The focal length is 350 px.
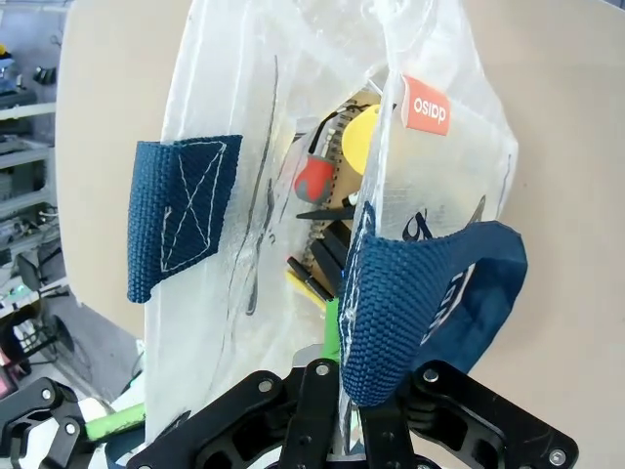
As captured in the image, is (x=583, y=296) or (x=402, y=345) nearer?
(x=402, y=345)

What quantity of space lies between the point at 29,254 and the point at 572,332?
2541 millimetres

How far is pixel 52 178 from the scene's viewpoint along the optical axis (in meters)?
1.862

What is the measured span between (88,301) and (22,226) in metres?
1.768

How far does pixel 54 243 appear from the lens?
185.7cm

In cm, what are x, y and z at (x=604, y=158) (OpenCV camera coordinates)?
(27.2, -7.7, 24.4)

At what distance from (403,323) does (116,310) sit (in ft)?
2.080

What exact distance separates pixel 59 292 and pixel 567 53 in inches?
106.74

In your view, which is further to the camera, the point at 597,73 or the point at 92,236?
the point at 92,236

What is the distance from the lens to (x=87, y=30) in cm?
42.2

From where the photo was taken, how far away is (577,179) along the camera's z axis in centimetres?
26.1

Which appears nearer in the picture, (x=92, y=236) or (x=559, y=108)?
(x=559, y=108)

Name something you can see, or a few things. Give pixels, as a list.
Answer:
- orange tag [427, 106]

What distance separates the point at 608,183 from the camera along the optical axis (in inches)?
9.74

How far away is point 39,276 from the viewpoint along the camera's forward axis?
1.793 metres

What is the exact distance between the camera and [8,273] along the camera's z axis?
5.371ft

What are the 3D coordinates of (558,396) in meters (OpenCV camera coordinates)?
(0.295, 0.187, 0.323)

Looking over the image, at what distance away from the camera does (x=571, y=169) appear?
0.856ft
